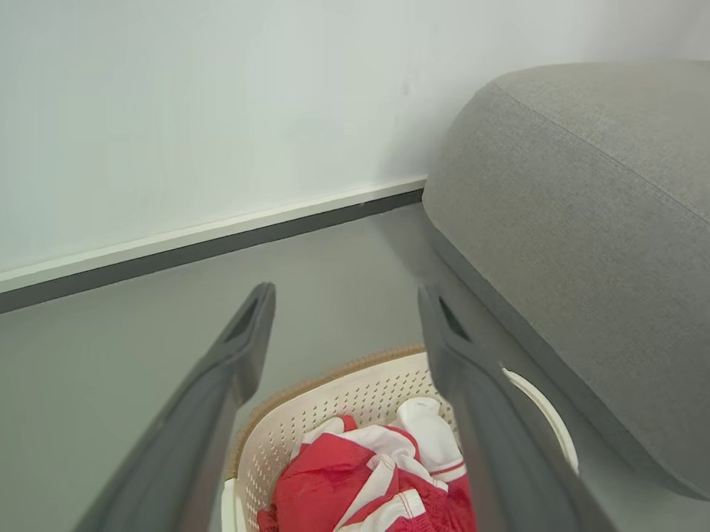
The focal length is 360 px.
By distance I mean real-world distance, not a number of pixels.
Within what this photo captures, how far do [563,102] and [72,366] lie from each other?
0.70 m

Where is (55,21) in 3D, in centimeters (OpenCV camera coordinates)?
(-28.3, -23.4, 32.1)

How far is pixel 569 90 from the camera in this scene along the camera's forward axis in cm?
43.3

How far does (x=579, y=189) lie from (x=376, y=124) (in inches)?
12.80

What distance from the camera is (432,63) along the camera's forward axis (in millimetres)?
567

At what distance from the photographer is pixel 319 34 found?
17.90 inches

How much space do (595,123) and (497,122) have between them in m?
0.11

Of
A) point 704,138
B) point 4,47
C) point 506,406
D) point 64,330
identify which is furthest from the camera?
point 64,330

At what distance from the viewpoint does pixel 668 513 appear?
0.42 metres

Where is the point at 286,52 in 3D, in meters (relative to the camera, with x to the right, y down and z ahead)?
(-0.085, -0.266, 0.450)

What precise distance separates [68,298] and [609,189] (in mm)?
712

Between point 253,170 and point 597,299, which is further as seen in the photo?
point 253,170

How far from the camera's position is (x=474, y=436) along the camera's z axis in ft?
0.23

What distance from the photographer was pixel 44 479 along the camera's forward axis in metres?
0.36

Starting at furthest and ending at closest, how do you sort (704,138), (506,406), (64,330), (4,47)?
(64,330), (704,138), (4,47), (506,406)

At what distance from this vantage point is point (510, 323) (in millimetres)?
508

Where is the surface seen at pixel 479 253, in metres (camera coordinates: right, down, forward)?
(0.176, -0.018, 0.510)

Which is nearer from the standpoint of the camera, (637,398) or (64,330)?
(637,398)

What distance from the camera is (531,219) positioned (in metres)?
0.43

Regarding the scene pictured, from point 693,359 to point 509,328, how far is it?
0.703 feet

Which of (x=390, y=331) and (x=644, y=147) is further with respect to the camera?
(x=390, y=331)

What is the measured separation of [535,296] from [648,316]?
0.12m

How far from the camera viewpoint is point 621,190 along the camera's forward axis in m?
0.36
